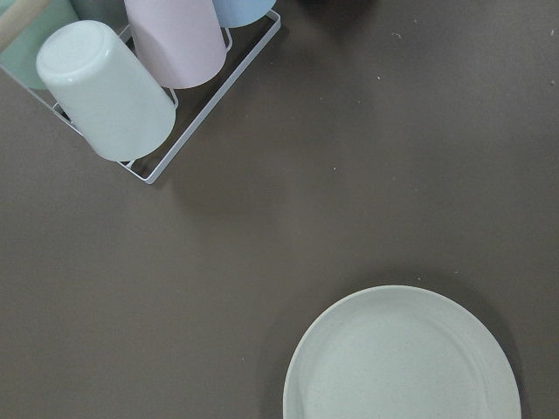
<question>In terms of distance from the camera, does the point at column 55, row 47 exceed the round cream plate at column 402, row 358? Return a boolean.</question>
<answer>False</answer>
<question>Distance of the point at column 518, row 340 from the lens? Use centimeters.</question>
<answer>Approx. 37.3 cm.</answer>
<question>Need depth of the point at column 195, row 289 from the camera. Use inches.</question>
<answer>Approx. 15.4 in.</answer>
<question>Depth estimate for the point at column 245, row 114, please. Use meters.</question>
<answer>Approx. 0.426 m.</answer>
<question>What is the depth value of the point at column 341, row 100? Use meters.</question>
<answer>Approx. 0.426 m.</answer>
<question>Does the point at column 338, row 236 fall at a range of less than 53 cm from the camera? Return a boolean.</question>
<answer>True</answer>
